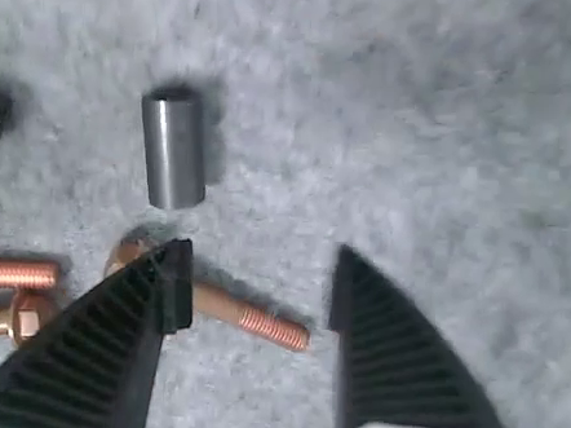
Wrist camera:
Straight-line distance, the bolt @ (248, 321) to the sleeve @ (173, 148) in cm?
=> Around 6.8 centimetres
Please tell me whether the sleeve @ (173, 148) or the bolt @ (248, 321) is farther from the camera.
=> The bolt
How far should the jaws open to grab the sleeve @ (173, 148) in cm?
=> Around 1.7 centimetres
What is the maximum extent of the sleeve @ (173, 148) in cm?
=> Around 3.9 centimetres
